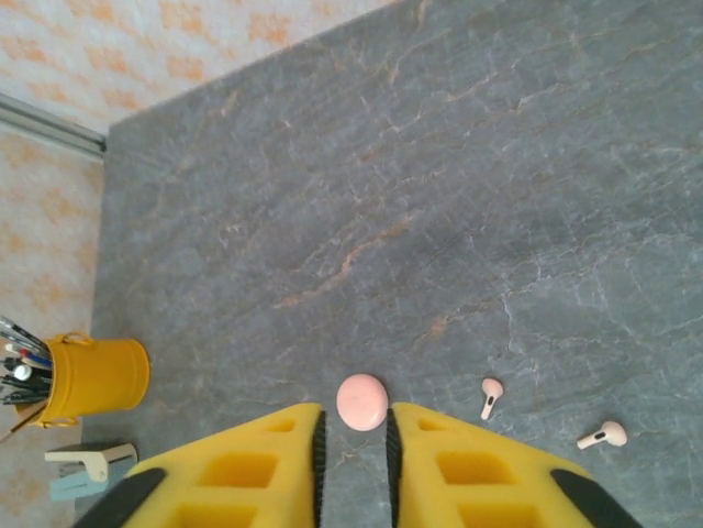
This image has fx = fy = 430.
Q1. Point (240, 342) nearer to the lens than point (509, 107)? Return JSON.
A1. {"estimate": false}

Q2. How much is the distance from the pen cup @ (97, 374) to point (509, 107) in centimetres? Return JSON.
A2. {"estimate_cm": 53.0}

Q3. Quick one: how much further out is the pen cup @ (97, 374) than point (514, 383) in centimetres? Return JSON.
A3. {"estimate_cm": 16.1}

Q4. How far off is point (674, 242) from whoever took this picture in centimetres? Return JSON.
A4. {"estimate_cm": 30.2}

